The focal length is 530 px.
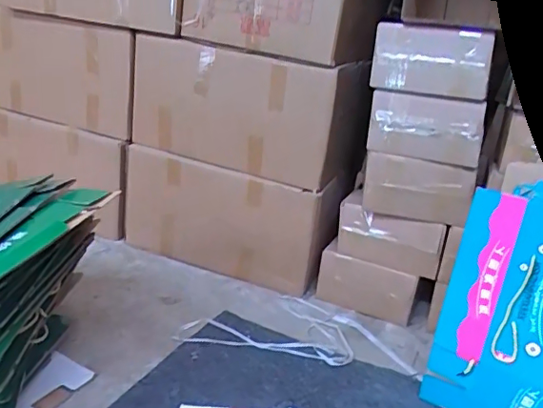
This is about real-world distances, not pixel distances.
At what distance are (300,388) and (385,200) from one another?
1.746 ft

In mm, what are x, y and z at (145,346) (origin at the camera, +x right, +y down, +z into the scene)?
(-290, 328, 1229)

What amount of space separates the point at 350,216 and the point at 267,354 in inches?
17.26

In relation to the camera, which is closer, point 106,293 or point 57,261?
point 57,261

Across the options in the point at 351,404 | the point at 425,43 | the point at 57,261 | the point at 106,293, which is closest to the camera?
the point at 57,261

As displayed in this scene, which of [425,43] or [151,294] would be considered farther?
[151,294]

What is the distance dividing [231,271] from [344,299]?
0.360 meters

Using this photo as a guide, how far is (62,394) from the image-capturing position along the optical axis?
1049 mm

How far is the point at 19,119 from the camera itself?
1836 mm

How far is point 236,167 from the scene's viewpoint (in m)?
1.551

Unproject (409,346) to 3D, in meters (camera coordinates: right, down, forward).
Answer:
(0.349, 0.361, 1.355)

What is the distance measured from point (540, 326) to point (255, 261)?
812 mm

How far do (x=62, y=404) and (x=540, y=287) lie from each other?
939mm

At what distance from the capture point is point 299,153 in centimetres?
139.8

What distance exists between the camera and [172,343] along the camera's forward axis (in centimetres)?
125.0

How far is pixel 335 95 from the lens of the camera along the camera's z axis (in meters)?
1.312

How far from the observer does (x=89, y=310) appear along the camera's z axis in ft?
4.309

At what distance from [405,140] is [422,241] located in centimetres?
27.1

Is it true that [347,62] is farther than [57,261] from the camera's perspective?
Yes

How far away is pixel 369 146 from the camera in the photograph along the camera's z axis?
52.79 inches

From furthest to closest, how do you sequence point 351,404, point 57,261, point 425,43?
1. point 425,43
2. point 351,404
3. point 57,261

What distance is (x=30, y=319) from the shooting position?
926 millimetres

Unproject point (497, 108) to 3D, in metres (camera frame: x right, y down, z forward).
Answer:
(0.611, -0.258, 1.442)
